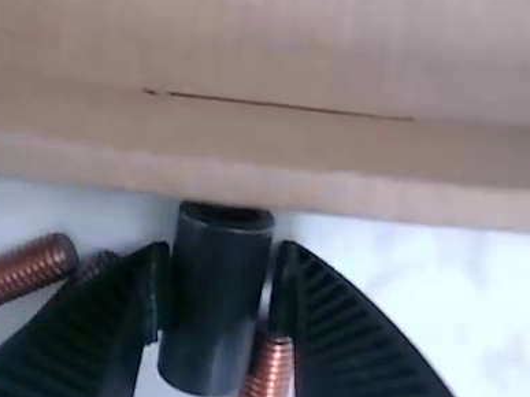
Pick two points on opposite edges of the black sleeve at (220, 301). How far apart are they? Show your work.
Actual size ≈ 1.7 cm
Edges: (170, 294), (258, 307)
Size in the image = sqrt((258 - 170)^2 + (307 - 294)^2) = 89 px
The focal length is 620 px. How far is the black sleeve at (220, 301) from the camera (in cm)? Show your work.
Distance = focal length * actual size / size in the image = 620 * 1.7 / 89 = 11.8 cm
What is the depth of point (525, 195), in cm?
6.8
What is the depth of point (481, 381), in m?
0.122
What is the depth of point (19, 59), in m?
0.113
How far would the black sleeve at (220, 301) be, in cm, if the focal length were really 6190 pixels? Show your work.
Distance = focal length * actual size / size in the image = 6190 * 1.7 / 89 = 118.2 cm
